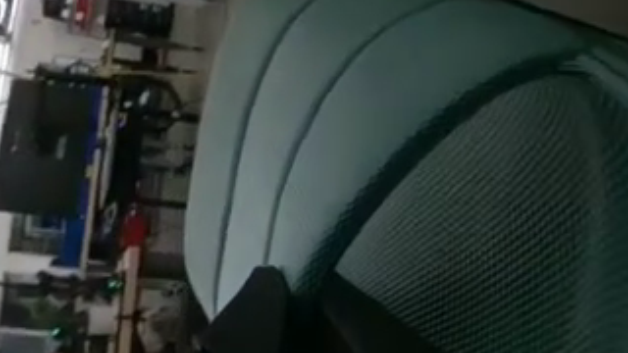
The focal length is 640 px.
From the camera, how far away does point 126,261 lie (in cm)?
298.0

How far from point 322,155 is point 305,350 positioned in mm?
33

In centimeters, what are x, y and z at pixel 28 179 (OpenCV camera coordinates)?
(-143.3, 1.4, 303.8)

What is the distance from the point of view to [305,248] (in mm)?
104

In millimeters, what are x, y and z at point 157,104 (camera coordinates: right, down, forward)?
(-827, -377, 3283)

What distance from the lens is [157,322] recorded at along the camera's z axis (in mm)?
2985

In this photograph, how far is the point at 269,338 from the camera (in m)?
0.076

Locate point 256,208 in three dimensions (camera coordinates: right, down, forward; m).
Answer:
(-0.011, 0.006, 0.121)

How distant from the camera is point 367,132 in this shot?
10.3 centimetres

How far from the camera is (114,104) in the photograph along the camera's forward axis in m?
3.169

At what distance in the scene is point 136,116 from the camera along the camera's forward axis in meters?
3.218

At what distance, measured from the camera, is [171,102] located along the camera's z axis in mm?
3316

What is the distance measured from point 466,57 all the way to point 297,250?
0.132ft

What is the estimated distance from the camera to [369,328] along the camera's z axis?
0.081 m
